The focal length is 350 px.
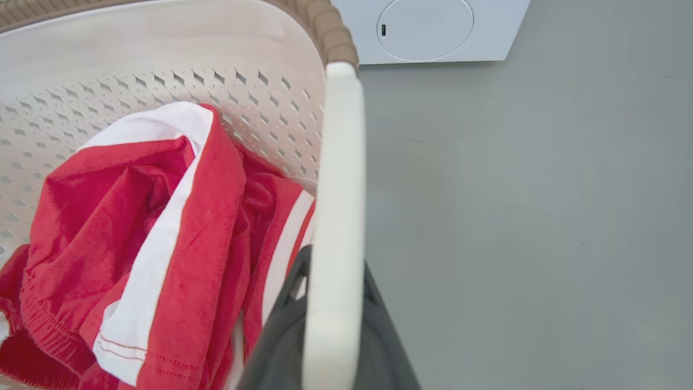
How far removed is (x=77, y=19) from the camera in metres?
0.130

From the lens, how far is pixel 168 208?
0.168 metres

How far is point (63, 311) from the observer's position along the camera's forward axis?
165 millimetres

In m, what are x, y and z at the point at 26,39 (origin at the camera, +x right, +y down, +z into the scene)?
(-0.145, -0.071, 0.140)

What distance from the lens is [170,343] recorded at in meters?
0.152

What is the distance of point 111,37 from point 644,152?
30.6 centimetres

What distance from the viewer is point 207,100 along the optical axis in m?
0.170

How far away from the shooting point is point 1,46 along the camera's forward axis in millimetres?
143

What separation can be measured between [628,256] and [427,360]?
0.131 m

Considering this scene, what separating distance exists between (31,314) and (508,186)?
28.7 centimetres

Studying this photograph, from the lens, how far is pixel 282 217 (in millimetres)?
191

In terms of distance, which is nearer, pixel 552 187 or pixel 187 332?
pixel 187 332

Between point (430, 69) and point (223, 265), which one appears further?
point (430, 69)

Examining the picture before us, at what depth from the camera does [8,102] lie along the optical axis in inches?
6.93

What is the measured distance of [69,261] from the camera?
0.540ft

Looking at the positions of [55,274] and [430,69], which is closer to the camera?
[55,274]

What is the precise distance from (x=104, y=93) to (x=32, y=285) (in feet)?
0.350

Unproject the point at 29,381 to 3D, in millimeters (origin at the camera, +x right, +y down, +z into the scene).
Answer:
(-188, 111, 184)

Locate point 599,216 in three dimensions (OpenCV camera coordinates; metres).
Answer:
(0.154, 0.013, 0.218)

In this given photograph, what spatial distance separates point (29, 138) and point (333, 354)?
0.246m

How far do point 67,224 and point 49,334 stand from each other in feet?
0.189
